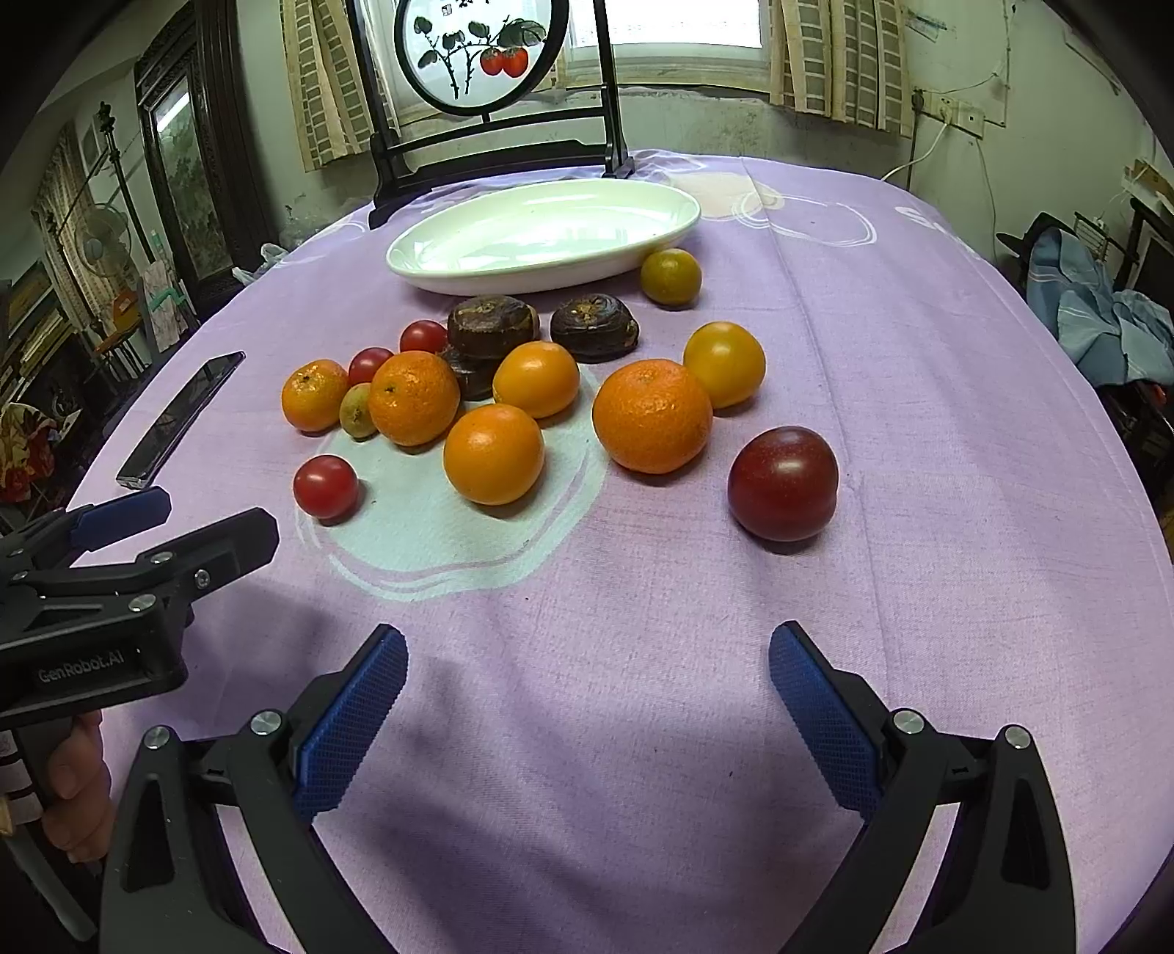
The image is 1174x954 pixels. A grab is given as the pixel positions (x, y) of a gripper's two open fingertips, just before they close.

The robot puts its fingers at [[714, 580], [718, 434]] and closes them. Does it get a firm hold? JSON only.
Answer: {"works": false, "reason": "slips"}

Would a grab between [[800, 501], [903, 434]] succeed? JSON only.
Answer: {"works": false, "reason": "finger_hits_object"}

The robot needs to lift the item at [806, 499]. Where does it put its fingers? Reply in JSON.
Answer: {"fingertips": [[699, 474], [856, 535]]}

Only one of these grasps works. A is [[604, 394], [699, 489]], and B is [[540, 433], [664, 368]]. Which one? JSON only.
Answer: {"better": "A", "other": "slips"}

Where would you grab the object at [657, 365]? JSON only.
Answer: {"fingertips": [[569, 436], [734, 435]]}

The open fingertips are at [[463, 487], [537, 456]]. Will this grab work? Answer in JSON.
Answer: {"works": false, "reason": "too_narrow"}

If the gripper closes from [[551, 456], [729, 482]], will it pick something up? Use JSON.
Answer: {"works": false, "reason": "finger_hits_object"}

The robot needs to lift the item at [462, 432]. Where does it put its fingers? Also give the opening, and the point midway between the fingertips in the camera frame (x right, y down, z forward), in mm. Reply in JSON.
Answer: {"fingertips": [[429, 501], [572, 443]], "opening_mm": 61, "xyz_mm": [-35, -11, 174]}

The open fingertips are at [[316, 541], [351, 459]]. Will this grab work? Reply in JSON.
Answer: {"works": true}

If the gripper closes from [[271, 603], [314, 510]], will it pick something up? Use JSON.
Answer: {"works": false, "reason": "finger_hits_object"}

